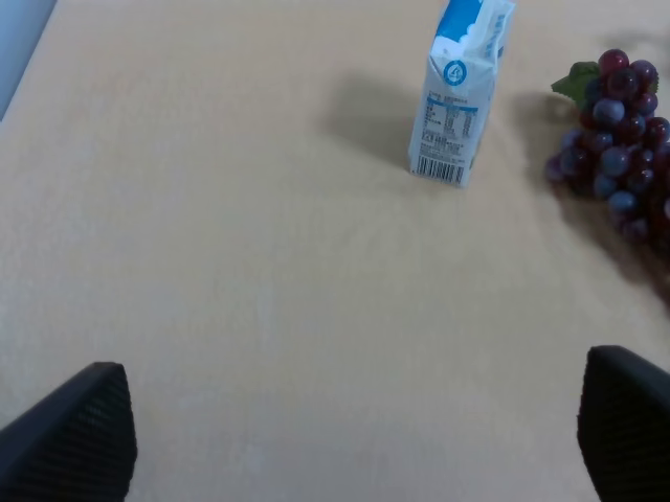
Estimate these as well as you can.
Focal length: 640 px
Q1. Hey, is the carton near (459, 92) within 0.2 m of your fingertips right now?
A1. No

